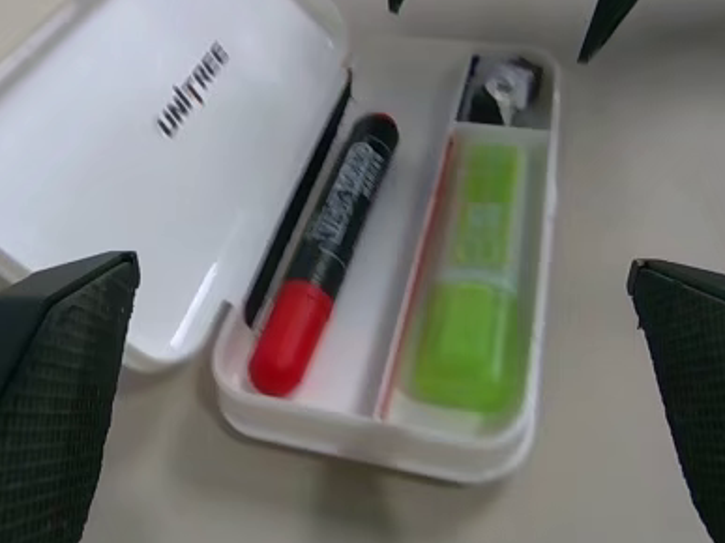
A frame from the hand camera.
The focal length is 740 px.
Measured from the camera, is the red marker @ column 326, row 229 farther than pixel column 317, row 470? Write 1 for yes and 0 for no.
1

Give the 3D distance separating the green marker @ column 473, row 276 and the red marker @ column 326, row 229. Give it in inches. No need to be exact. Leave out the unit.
2

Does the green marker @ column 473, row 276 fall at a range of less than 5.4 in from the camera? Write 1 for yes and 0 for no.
0

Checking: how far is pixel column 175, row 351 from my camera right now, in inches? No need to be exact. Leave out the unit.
9

